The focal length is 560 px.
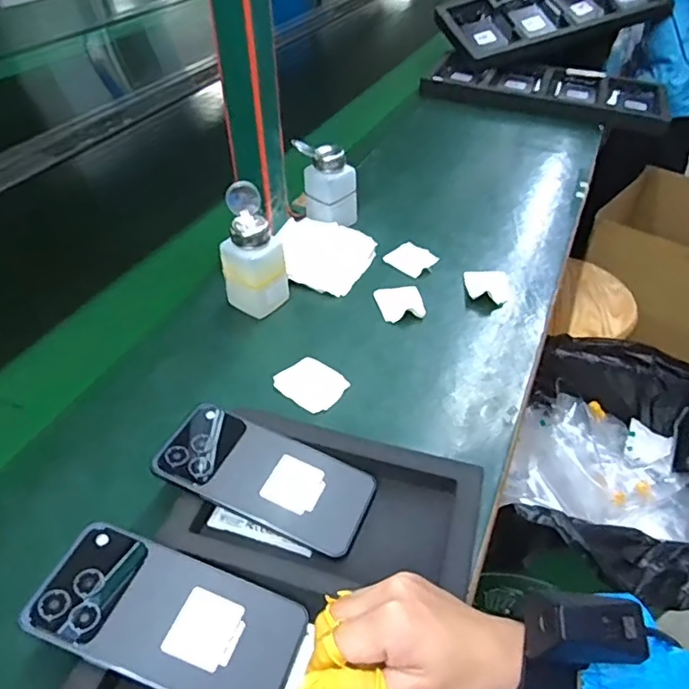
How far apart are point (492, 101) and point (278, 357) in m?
0.78

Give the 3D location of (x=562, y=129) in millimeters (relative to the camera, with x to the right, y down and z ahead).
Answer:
(411, -401, 1037)

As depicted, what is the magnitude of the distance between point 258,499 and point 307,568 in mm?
63

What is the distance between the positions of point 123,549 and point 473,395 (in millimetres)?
329

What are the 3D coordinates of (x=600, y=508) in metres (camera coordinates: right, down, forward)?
(0.312, 0.200, 0.651)

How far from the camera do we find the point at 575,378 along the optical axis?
79.8 centimetres

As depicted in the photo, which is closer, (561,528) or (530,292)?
(561,528)

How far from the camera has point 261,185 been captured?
649 mm

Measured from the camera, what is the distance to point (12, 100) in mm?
2189

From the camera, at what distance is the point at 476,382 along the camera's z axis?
552 mm

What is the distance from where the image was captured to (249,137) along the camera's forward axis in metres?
0.62

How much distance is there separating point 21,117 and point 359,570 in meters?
2.44

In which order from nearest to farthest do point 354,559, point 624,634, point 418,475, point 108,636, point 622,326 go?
point 624,634
point 108,636
point 354,559
point 418,475
point 622,326

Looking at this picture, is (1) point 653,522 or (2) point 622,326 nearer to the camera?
(1) point 653,522

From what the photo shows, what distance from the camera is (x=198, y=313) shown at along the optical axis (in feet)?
2.07

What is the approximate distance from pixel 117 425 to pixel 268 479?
174mm

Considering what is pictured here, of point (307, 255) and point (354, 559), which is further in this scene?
point (307, 255)

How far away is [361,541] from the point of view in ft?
1.35

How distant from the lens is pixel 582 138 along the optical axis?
1006mm

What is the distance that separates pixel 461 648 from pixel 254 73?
542 mm

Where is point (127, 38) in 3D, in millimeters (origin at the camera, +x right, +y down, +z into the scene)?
(-690, -977, 1879)

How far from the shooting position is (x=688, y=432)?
2.403ft

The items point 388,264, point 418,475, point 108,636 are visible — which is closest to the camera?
point 108,636
